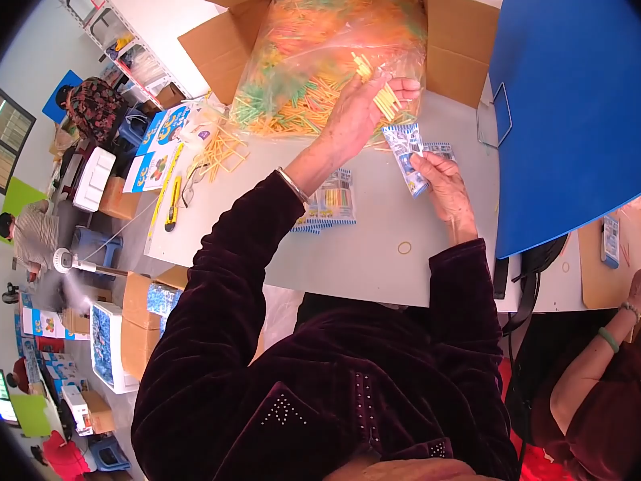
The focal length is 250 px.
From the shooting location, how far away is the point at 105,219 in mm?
1762

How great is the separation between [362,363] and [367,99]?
0.30 m

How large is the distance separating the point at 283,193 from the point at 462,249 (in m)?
0.27

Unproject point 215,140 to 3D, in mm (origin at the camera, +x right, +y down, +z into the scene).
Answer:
(-266, -249, 542)

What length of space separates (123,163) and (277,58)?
235.6cm

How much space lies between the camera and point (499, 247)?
12.95 inches

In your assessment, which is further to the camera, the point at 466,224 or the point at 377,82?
the point at 466,224

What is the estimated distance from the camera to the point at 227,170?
519mm

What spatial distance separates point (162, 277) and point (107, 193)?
1336 millimetres

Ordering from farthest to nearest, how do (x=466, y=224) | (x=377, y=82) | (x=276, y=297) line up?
(x=276, y=297) > (x=466, y=224) > (x=377, y=82)

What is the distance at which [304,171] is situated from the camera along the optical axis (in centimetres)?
28.6

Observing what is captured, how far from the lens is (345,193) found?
42.9 centimetres

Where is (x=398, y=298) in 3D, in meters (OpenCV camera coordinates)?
(0.125, 0.094, 0.374)

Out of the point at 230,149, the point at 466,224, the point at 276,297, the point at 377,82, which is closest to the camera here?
the point at 377,82

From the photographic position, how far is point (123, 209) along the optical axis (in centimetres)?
147.5

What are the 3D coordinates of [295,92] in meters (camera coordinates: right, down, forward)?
(-0.060, -0.323, 0.468)

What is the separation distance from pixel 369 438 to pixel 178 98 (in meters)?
2.40

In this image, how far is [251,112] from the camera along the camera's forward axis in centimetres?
46.1

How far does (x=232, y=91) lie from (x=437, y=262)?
56.4cm

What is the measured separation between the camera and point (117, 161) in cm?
175.2

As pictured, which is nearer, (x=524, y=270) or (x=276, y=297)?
(x=524, y=270)

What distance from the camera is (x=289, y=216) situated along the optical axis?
1.125 feet
